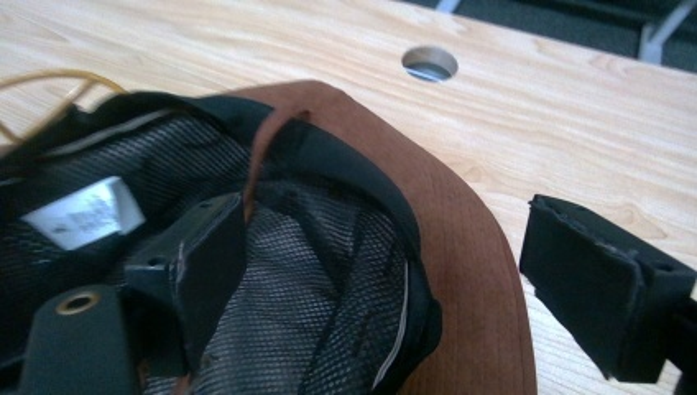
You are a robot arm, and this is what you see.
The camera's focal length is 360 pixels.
Query: Estimate the real-world distance between the surface at (120, 170) and the surface at (291, 158).
[a] 8.2 cm [b] 14.7 cm [c] 47.6 cm [d] 26.5 cm
Result: [a] 8.2 cm
Query: Determine whether the surface at (199, 23) or the surface at (291, 158) is closer to the camera.
[a] the surface at (291, 158) [b] the surface at (199, 23)
Result: [a] the surface at (291, 158)
Query: Measure the straight-line distance from the surface at (101, 74) to the surface at (199, 23).
[a] 1.9 cm [b] 5.9 cm [c] 3.3 cm [d] 10.3 cm
Result: [d] 10.3 cm
Query: Is the surface at (101, 74) located more distant from the camera compared to the surface at (120, 170)?
[a] No [b] Yes
Result: [b] Yes
Query: Distance, the surface at (526, 180) to the surface at (240, 362)?
[a] 12.6 cm [b] 21.6 cm
Result: [b] 21.6 cm
